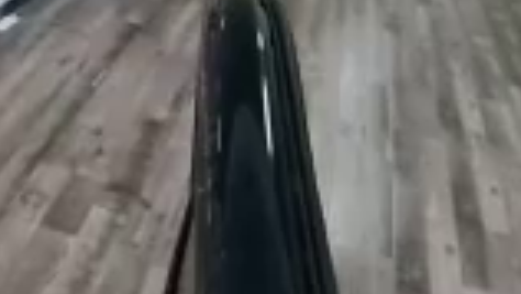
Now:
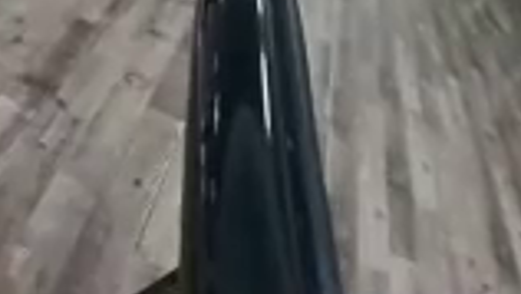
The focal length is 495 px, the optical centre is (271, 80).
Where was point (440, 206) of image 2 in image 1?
[511, 227]
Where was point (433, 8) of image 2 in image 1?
[488, 15]
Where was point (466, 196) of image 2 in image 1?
out of view
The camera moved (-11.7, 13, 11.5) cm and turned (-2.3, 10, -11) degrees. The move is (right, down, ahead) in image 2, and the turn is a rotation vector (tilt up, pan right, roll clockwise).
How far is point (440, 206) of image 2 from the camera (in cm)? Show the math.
Same point in image 1: (511, 227)
Lens distortion: too large to triangulate
Estimated depth ~ 143.0 cm
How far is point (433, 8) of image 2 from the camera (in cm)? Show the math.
Same point in image 1: (488, 15)
Lens distortion: too large to triangulate
Estimated depth ~ 273.9 cm
